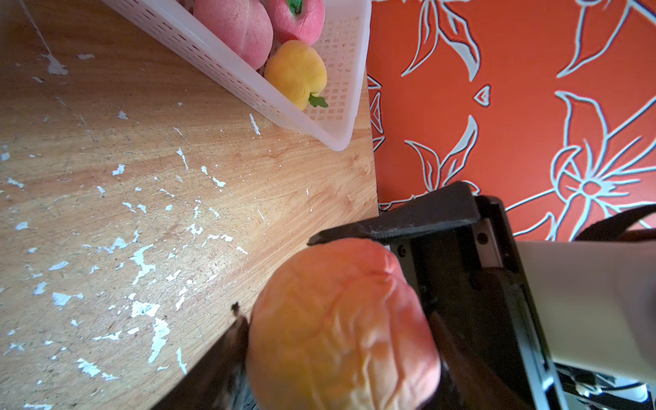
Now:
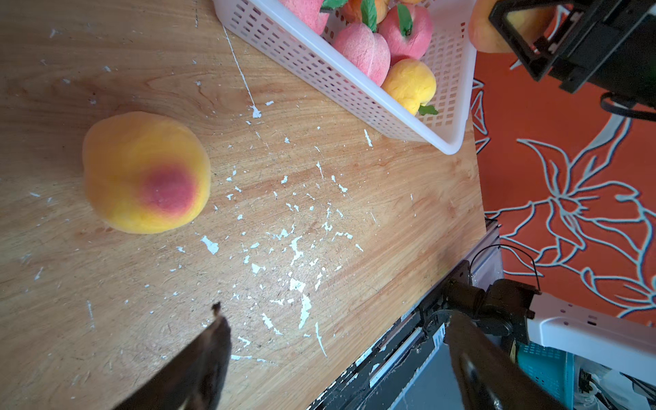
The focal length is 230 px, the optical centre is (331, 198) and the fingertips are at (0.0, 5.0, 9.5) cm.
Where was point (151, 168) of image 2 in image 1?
out of view
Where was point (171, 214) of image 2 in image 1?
out of view
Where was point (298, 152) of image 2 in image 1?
[145, 133]
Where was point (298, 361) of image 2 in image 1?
[145, 405]
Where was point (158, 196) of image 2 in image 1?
out of view
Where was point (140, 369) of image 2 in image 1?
out of view
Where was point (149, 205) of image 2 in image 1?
out of view
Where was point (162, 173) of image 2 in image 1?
out of view
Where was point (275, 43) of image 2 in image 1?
out of view
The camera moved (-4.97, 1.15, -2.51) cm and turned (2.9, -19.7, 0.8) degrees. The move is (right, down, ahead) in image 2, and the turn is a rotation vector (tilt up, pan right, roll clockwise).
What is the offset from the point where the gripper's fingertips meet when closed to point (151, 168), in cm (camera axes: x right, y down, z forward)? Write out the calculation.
Match in image 1: out of view, so can't triangulate
Estimated depth ≈ 14.1 cm
Right of the camera ≈ -11.1 cm
Down from the camera ≈ -1.7 cm
Offset = (right, down, depth) − fingertips = (-11.1, -1.7, 14.1) − (0.0, 5.0, 9.5) = (-11.1, -6.7, 4.6) cm
Would closing now pinch that exact spot? no
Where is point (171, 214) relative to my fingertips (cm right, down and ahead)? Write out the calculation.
Match in image 1: out of view, so can't triangulate
Estimated depth ≈ 15.5 cm
Right of the camera = (x − centre x) × depth / focal length = (171 − 331) × 15.5 / 230 = -10.8 cm
Down from the camera = (y − centre y) × depth / focal length = (214 − 198) × 15.5 / 230 = 1.1 cm
Offset = (right, down, depth) − fingertips = (-10.8, 1.1, 15.5) − (0.0, 5.0, 9.5) = (-10.8, -3.9, 6.0) cm
Would closing now pinch that exact spot? no
